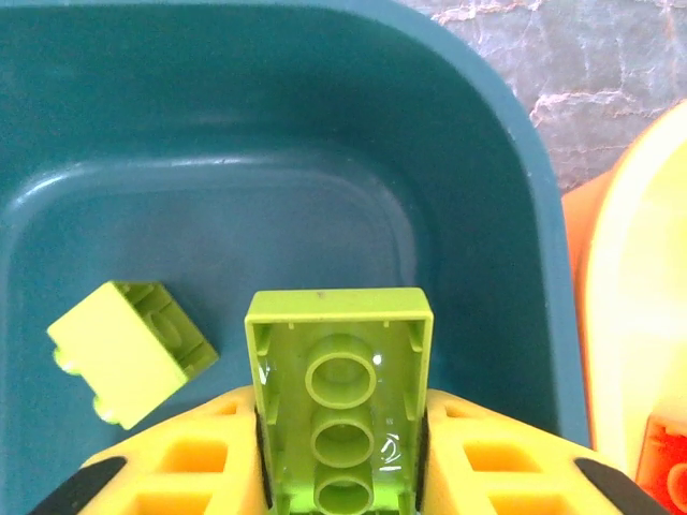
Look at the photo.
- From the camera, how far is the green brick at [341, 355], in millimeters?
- 72 mm
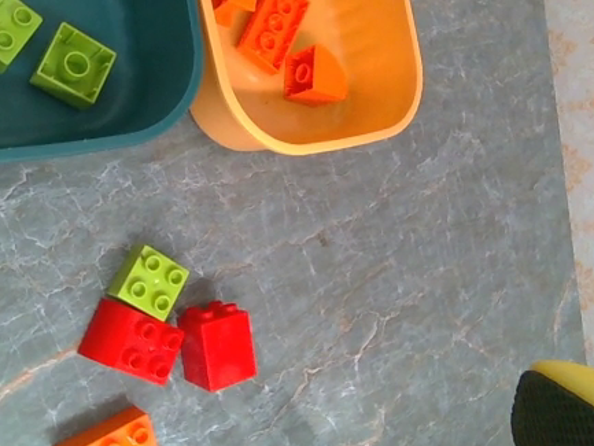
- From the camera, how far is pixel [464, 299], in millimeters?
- 495 mm
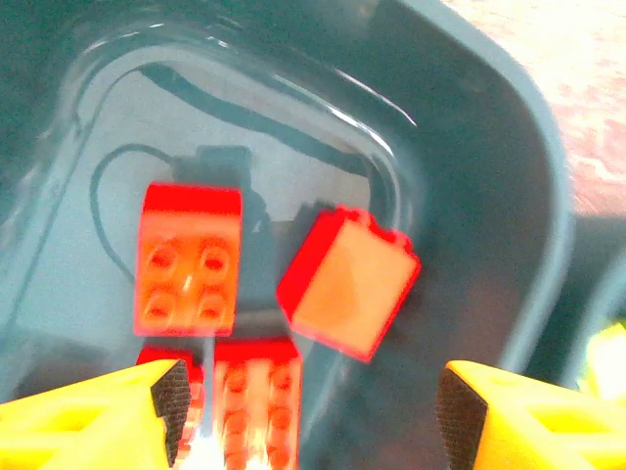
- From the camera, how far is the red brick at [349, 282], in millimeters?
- 124 mm
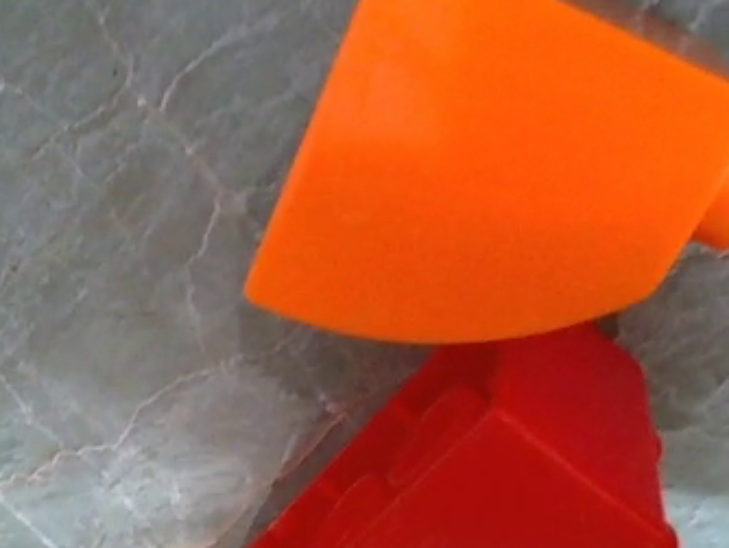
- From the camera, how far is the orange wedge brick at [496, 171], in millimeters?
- 61 mm
